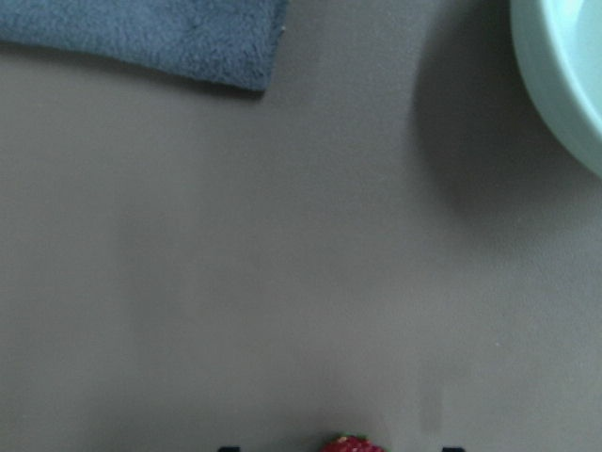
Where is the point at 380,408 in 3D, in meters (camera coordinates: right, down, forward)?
(0.030, 0.070, 0.165)

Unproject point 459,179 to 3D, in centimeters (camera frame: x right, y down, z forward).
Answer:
(5.7, -1.6, 15.9)

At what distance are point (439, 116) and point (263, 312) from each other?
0.097 meters

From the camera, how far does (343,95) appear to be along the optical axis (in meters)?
0.159

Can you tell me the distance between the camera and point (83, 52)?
16.1cm

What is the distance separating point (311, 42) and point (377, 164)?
5.0 cm

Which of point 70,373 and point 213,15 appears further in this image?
point 70,373

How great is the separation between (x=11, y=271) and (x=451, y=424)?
0.178 metres

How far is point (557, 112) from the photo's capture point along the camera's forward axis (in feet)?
0.376

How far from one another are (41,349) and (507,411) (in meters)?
0.180

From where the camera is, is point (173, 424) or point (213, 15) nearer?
point (213, 15)

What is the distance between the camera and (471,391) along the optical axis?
16.3cm

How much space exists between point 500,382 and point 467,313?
2.9 centimetres

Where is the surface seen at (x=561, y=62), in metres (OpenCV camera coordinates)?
(0.060, -0.037, 0.100)

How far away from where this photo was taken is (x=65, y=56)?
0.161 meters

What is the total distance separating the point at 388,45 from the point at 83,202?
0.418 feet

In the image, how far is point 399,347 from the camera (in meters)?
0.163

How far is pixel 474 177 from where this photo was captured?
15.9 centimetres

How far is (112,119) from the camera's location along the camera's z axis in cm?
16.2

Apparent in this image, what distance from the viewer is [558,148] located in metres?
0.157
